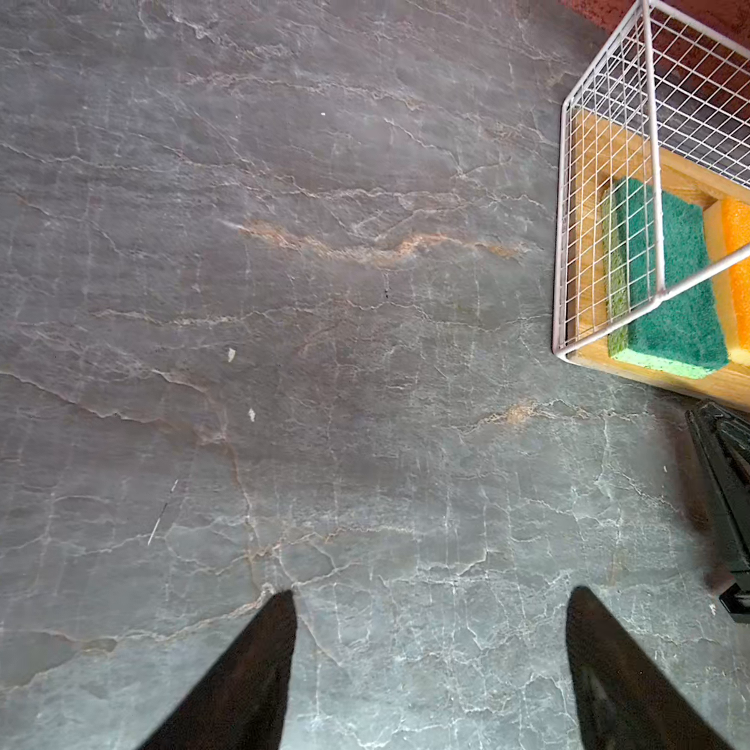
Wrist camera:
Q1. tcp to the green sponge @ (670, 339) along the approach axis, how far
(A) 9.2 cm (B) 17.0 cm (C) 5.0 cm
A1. B

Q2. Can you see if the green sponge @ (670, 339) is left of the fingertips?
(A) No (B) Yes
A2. A

